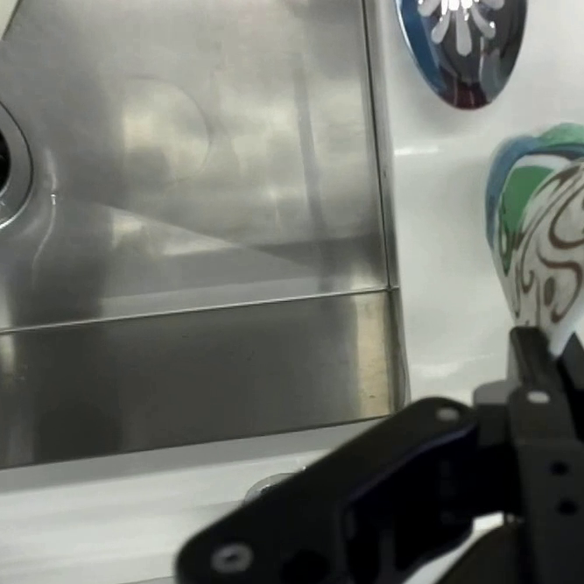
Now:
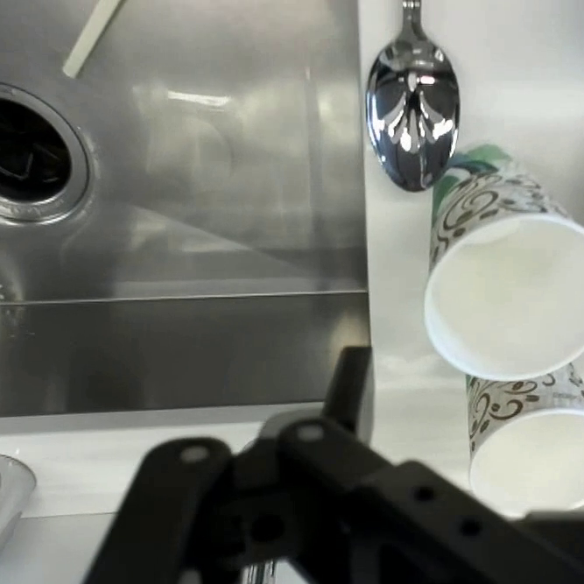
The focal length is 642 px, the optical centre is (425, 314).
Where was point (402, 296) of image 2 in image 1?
[445, 274]
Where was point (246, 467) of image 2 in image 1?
on the gripper
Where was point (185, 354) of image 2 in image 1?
[169, 380]
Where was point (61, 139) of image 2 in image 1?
out of view
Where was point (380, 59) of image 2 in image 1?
out of view
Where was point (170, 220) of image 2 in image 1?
[142, 217]
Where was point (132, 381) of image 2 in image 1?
[103, 418]
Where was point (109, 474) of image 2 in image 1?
[78, 540]
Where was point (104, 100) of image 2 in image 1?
[43, 67]
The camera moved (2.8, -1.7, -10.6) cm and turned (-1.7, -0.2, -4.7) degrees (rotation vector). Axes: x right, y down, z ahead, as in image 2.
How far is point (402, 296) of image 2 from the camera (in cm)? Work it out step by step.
In image 1: (445, 274)
Lens distortion: small
Corrected for the turn = (445, 274) rotated by (1.7, 0.2, 4.7) degrees = (451, 257)
Disparity in x = 451 - 402 = 49 px
Pixels from centre = 451 - 425 = 26 px
Depth = (focal length · move right - pixels from centre · move ahead) / disparity = (642 · 2.8 - 26 · (-10.6)) / 49 = (1797.6 - (-275.6)) / 49 = 2073.2 / 49 = 42.3 cm
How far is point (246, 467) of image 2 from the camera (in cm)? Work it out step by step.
In image 1: it moves with the camera, so can't triangulate
Depth by eye ≈ 11.2 cm
